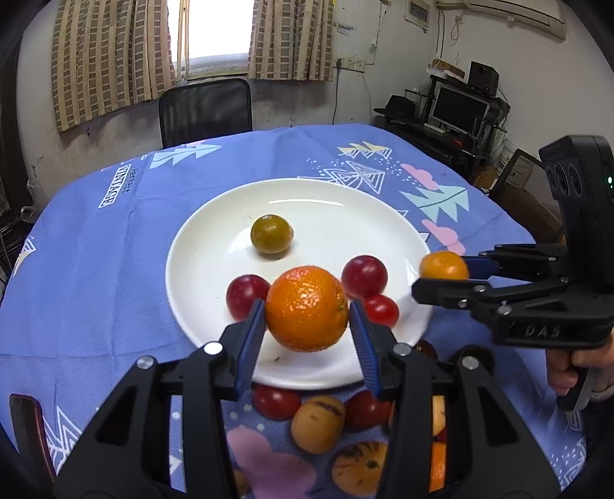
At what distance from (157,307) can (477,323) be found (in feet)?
1.060

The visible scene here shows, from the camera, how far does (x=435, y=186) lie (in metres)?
0.396

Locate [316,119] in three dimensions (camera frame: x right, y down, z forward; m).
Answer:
(0.061, -0.776, 1.333)

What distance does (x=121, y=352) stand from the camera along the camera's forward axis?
0.463 feet

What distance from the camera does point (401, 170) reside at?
430 millimetres

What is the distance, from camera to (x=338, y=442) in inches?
4.70

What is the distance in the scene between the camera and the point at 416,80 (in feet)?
4.334

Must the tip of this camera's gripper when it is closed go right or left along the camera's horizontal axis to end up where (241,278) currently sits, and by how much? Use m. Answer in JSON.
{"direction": "left", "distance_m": 0.047}

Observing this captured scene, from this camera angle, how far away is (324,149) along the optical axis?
1.537ft

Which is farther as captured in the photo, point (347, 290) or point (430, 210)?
point (430, 210)

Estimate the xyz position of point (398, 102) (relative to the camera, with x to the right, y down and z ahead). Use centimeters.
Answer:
(59.1, -90.7, 122.9)

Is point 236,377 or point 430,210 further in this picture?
point 430,210

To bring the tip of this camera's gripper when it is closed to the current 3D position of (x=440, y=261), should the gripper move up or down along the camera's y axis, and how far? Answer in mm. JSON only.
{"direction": "up", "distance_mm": 23}

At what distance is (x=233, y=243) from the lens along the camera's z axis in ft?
0.809

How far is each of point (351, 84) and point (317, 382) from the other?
160.3cm

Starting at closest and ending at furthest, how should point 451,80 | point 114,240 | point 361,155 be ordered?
point 114,240 → point 361,155 → point 451,80

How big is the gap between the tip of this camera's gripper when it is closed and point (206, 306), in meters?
0.102

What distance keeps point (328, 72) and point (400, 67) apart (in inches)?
26.31

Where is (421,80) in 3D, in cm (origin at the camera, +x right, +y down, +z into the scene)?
(88.2, -125.2, 132.7)

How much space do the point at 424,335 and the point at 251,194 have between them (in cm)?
24.9

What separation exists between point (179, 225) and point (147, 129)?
108.1 cm

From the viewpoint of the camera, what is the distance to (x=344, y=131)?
551 mm

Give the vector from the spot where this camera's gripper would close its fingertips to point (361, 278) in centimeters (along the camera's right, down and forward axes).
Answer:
(4.4, -0.6, 5.5)

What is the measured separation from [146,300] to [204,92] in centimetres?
99.6

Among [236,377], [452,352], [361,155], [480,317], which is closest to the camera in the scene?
[236,377]

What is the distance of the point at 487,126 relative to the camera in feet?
3.398

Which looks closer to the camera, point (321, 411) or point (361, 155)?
point (321, 411)
